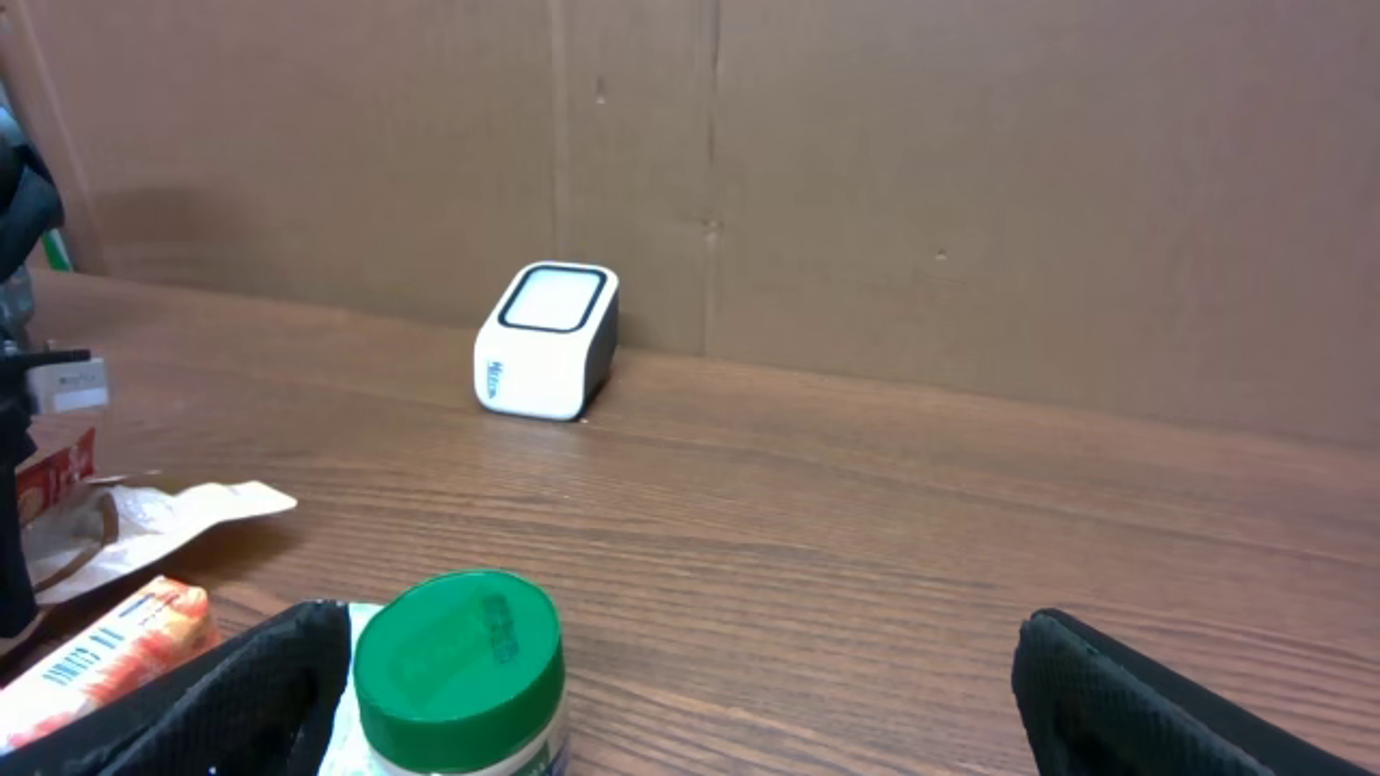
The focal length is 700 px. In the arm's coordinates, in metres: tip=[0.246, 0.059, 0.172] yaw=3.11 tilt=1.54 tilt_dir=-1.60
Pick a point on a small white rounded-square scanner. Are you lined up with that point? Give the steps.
Small white rounded-square scanner: at (548, 335)
Spot straight below the gripper: below the picture
Error right in the picture: about -0.101 m
Error up in the picture: about 0.417 m
Picture right, in the arm's axes = (cos(yaw), sin(yaw)) = (cos(3.11), sin(3.11)) = (-1.000, 0.032)
Picture up, in the arm's axes = (-sin(yaw), cos(yaw)) = (-0.032, -1.000)
Move = error right * picture right + error up * picture up = -0.101 * (-1.000, 0.032) + 0.417 * (-0.032, -1.000) = (0.088, -0.420) m
New position = tip + move = (0.246, 0.059) + (0.088, -0.420) = (0.334, -0.361) m
Distance to move = sqrt(0.088^2 + (-0.420)^2) = 0.429 m
Lined up (within 0.02 m)? 0.429 >= 0.02, so no
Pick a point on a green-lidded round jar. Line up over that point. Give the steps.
Green-lidded round jar: at (458, 654)
Spot straight below the gripper: below the picture
Error right in the picture: about -0.070 m
Error up in the picture: about 0.093 m
Picture right, in the arm's axes = (cos(yaw), sin(yaw)) = (cos(3.11), sin(3.11)) = (-1.000, 0.032)
Picture up, in the arm's axes = (-sin(yaw), cos(yaw)) = (-0.032, -1.000)
Move = error right * picture right + error up * picture up = -0.070 * (-1.000, 0.032) + 0.093 * (-0.032, -1.000) = (0.067, -0.095) m
New position = tip + move = (0.246, 0.059) + (0.067, -0.095) = (0.313, -0.036) m
Distance to move = sqrt(0.067^2 + (-0.095)^2) = 0.116 m
Lined up before the move (within 0.02 m)? 0.116 >= 0.02, so no
